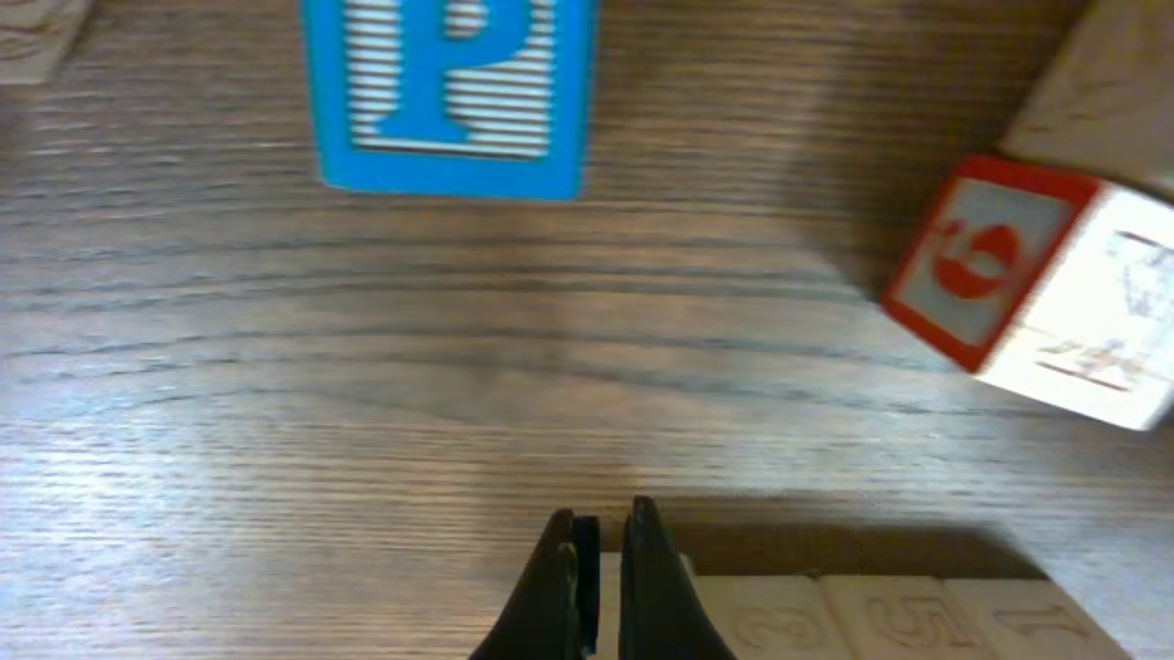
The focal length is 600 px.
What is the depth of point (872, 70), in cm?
9.6
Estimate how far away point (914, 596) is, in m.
0.133
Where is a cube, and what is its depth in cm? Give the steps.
Location: (1033, 286)
Edge pixels: (1012, 391), (1084, 177)
Apparent size = sqrt((1084 - 1012)**2 + (391 - 177)**2) = 226 px
True size ~ 3.0 cm
Depth = focal length * true size / apparent size = 600 * 3.0 / 226 = 8.0 cm
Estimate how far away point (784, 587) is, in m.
0.134
